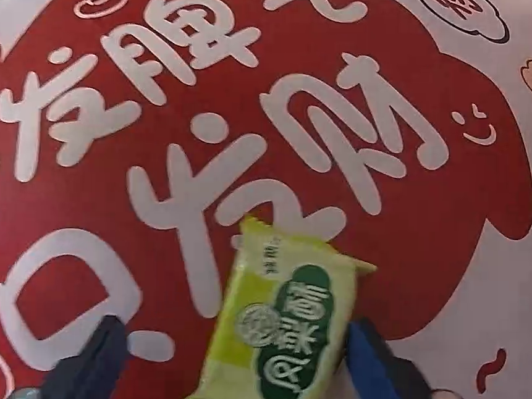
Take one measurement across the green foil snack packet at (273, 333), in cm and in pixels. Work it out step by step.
Actual size ≈ 3.9 cm
Edge pixels: (219, 315), (339, 357)
Apparent size = √((339 − 219)² + (357 − 315)²) = 127 px
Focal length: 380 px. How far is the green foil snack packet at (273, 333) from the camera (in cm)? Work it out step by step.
Depth = focal length × actual size ÷ apparent size = 380 × 3.9 ÷ 127 = 11.7 cm
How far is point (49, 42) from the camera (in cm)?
18.1
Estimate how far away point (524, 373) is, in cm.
11.6
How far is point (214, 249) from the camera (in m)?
0.14
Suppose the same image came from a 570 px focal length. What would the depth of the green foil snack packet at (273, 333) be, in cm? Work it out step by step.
Depth = focal length × actual size ÷ apparent size = 570 × 3.9 ÷ 127 = 17.5 cm
